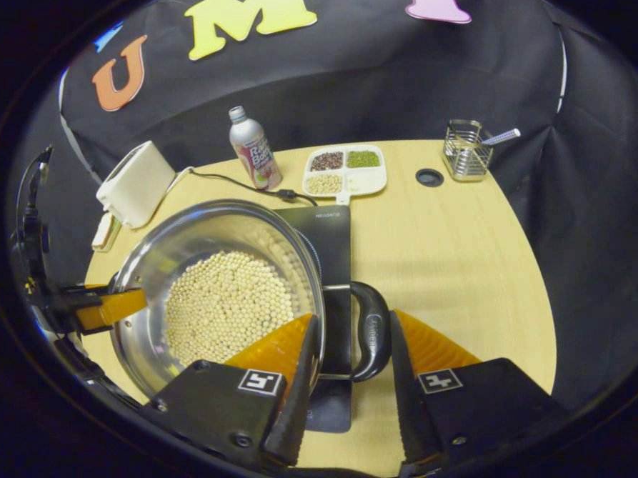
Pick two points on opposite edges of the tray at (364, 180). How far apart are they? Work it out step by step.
Actual size ≈ 16.3 cm
Edges: (303, 174), (386, 174)
Size in pixels = 386 - 303 = 83 px
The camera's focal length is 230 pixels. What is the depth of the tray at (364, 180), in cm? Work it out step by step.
Depth = focal length * actual size / size in pixels = 230 * 16.3 / 83 = 45.2 cm
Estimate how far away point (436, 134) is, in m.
0.565
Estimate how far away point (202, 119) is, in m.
0.485
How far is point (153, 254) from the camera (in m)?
0.209
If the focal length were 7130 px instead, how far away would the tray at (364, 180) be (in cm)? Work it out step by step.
Depth = focal length * actual size / size in pixels = 7130 * 16.3 / 83 = 1400.2 cm
